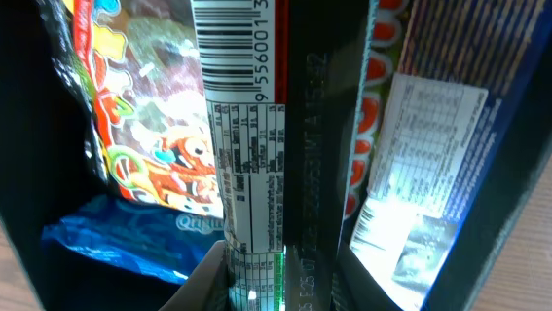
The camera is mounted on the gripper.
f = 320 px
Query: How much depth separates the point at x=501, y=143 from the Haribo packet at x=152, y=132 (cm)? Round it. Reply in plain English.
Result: The depth gap between the point at x=501, y=143 and the farther Haribo packet at x=152, y=132 is 3 cm.
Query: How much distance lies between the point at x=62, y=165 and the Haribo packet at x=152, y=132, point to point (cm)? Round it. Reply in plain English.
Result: The real-world distance between the point at x=62, y=165 and the Haribo packet at x=152, y=132 is approximately 6 cm.
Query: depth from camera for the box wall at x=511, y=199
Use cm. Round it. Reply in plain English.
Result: The camera depth at the box wall at x=511, y=199 is 9 cm.
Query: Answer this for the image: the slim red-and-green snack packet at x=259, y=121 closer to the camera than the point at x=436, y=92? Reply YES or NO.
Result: YES.
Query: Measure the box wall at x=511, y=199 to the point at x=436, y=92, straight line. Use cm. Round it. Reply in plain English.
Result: A straight line from the box wall at x=511, y=199 to the point at x=436, y=92 would be 4 cm long.
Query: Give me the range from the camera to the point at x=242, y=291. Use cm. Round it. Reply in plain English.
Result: In camera coordinates, the point at x=242, y=291 has a depth of 8 cm.
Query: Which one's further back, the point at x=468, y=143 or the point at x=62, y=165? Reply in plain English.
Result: Ranking the point at x=468, y=143 and the point at x=62, y=165 by depth, the farther comes out as the point at x=62, y=165.
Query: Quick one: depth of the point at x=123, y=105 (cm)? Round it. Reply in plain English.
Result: The point at x=123, y=105 has a depth from the camera of 12 cm.
